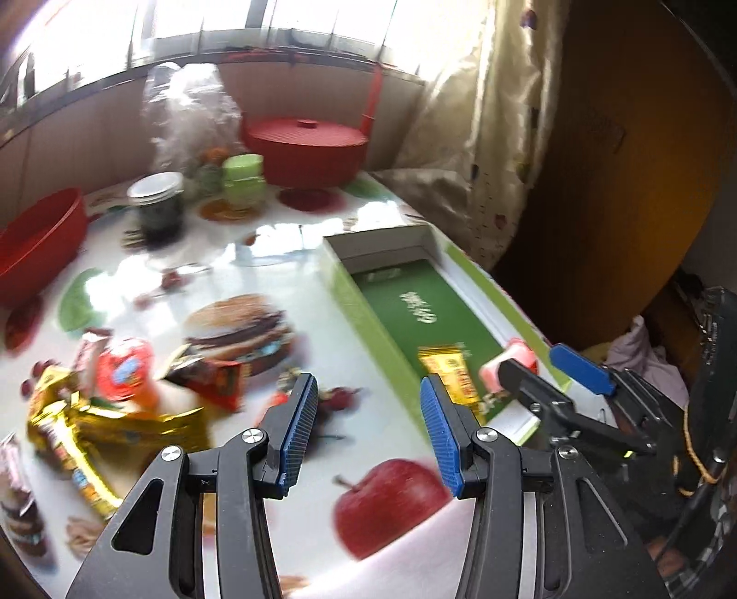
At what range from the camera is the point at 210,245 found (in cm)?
27.6

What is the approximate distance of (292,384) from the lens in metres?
0.180

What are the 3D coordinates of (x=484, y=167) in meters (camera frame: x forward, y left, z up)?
(0.575, -0.284, 0.340)

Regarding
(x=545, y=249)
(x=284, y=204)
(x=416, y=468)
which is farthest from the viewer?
(x=545, y=249)

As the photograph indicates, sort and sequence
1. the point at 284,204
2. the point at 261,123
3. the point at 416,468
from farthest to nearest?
the point at 261,123
the point at 284,204
the point at 416,468

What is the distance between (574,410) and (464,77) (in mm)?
790

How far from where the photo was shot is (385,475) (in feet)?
0.556

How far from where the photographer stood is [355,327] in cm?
24.1

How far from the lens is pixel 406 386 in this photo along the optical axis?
19.5 cm

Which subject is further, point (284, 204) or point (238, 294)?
point (284, 204)

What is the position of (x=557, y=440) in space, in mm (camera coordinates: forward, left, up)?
(97, -86, -59)

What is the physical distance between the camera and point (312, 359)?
217mm

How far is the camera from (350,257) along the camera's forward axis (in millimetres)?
298

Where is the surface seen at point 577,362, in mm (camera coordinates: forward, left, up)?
(160, -153, -38)

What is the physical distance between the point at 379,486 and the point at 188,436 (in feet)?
0.419

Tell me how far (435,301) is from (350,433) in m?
0.164

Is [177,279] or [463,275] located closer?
[177,279]

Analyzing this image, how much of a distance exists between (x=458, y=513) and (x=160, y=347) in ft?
0.854

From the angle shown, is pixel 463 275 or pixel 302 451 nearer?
pixel 302 451

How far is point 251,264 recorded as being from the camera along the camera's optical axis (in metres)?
0.270

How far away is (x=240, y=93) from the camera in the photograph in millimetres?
381

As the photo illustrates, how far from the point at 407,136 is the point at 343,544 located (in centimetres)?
81.1

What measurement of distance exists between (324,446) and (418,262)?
0.230m
